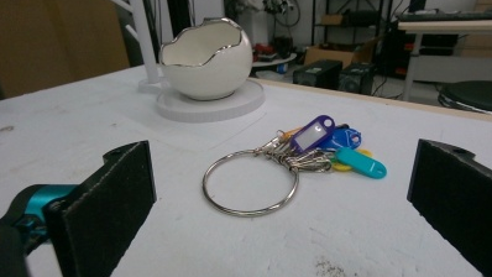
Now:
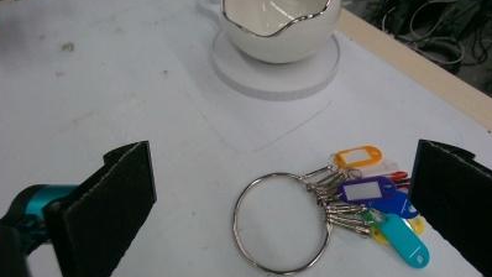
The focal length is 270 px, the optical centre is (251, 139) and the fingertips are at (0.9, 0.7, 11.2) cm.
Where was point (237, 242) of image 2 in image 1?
[214, 203]
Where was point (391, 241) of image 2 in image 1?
[350, 165]
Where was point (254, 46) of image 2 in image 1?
[193, 80]
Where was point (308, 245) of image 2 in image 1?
[281, 189]
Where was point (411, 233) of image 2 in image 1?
[362, 155]
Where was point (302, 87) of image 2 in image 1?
[240, 104]
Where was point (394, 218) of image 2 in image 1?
[345, 149]
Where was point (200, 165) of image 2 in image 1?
[160, 167]
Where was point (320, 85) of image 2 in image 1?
[255, 104]
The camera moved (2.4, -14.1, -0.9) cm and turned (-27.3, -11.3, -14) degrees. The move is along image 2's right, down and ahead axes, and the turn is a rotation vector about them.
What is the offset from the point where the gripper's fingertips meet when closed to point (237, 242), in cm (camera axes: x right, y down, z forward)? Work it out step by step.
In image 1: (214, 203)
Lens distortion: small
Without the rotation = (214, 203) rotated by (27.3, 11.3, 14) degrees = (270, 68)
Disparity in y = 68 - 242 = -174 px
Pixels from centre = 68 - 139 = -71 px
Depth = (focal length · move down - pixels from centre · move ahead) / disparity = (270 · (-14.1) - (-71) · (-0.9)) / (-174) = (-3807 - 63.9) / (-174) = -3870.9 / (-174) = 22.2 cm
Right of the camera = (x - centre x) · depth / focal length = (237 - 251) · 22.2 / 270 = -1.2 cm
Down from the camera = (y - centre y) · depth / focal length = (242 - 139) · 22.2 / 270 = 8.5 cm
From the fingertips = (right, down, depth) - fingertips = (-1.2, 8.5, 22.2) - (0.9, 0.7, 11.2) = (-2.1, 7.8, 11.0) cm
Between the fingers? no
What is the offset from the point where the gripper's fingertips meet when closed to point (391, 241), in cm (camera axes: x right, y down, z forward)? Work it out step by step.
In image 1: (350, 165)
Lens distortion: small
Without the rotation = (350, 165) rotated by (27.3, 11.3, 14) degrees = (430, 63)
Disparity in y = 63 - 241 = -178 px
Pixels from centre = 63 - 139 = -76 px
Depth = (focal length · move down - pixels from centre · move ahead) / disparity = (270 · (-14.1) - (-76) · (-0.9)) / (-178) = (-3807 - 68.4) / (-178) = -3875.4 / (-178) = 21.8 cm
Right of the camera ≈ 11.4 cm
Down from the camera ≈ 8.4 cm
From the fingertips = (right, down, depth) - fingertips = (11.4, 8.4, 21.8) - (0.9, 0.7, 11.2) = (10.5, 7.7, 10.6) cm
Between the fingers? no
